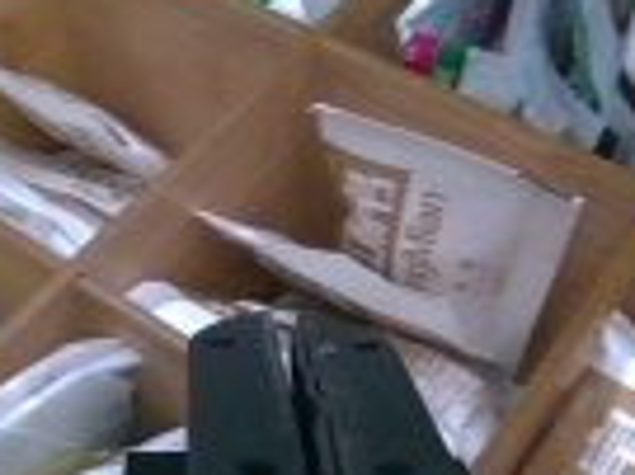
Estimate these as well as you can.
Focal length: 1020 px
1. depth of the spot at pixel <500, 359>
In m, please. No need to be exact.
0.21 metres
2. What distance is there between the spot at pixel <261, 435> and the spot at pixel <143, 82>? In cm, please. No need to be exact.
16 centimetres
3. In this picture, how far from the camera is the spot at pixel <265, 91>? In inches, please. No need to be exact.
8 inches
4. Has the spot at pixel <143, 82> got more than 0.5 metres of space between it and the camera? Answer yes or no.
No
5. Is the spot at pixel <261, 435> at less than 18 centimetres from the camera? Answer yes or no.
Yes
